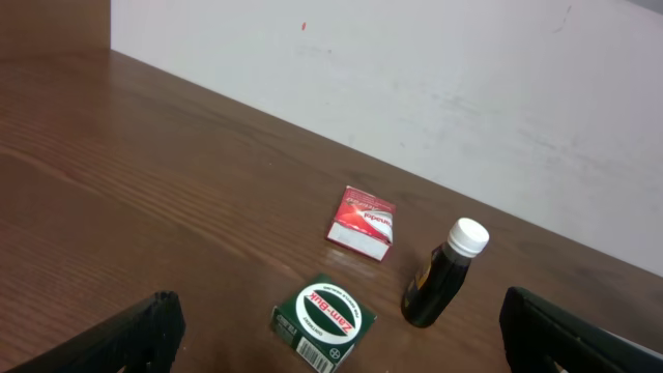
The dark bottle, compared to the green Zam-Buk box seen at <321, 320>, appears on the right side in the image.
Moving the white cap seen at <468, 233> over to the green Zam-Buk box seen at <321, 320> requires a horizontal shift in the frame to the left.
In this photo, the way the white cap seen at <468, 233> must go, left or right, to reach the red box seen at <363, 226> is left.
